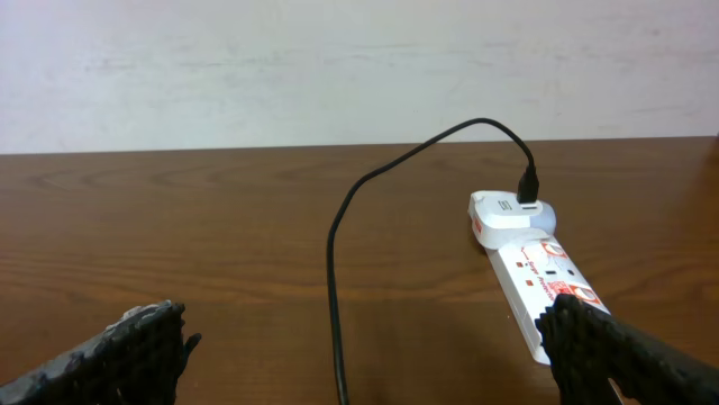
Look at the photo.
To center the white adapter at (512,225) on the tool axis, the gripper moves 14 centimetres right and 8 centimetres down.
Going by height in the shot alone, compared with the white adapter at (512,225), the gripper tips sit lower.
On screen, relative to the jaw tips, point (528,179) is higher.
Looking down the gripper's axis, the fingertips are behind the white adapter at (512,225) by 21 centimetres.
